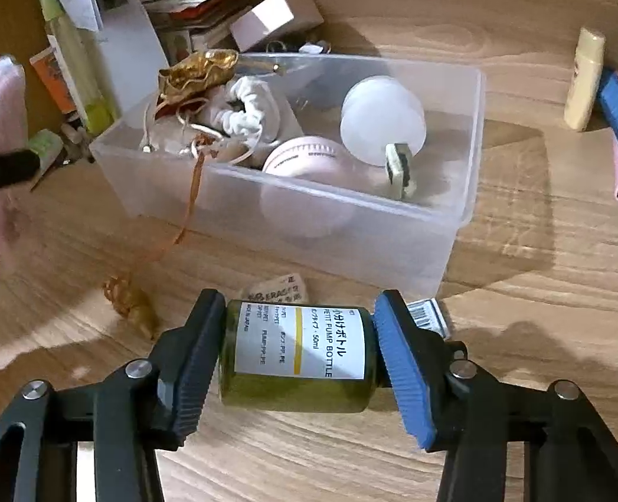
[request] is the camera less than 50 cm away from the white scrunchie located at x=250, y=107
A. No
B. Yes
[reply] B
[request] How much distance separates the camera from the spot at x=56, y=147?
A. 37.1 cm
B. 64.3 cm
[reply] A
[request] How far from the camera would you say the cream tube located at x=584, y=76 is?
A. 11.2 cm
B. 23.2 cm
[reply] B
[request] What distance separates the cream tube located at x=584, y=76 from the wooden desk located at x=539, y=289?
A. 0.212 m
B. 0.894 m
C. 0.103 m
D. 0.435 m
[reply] A
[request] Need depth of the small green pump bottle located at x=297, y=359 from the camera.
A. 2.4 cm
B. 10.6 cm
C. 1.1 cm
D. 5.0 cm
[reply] B
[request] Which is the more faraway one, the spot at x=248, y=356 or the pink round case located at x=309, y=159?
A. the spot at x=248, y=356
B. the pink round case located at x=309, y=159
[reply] B
